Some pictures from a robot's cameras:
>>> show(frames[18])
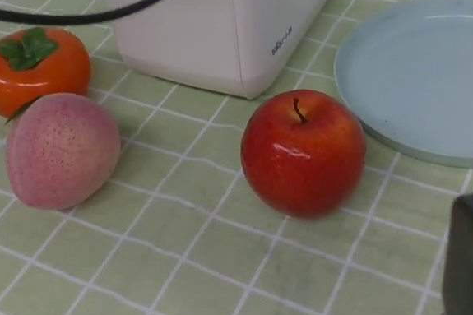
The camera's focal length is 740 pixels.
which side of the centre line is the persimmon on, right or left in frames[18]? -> left
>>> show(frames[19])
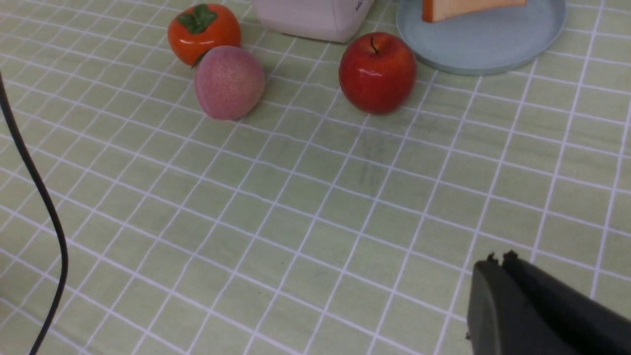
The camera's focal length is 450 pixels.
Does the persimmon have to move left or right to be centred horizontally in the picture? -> right
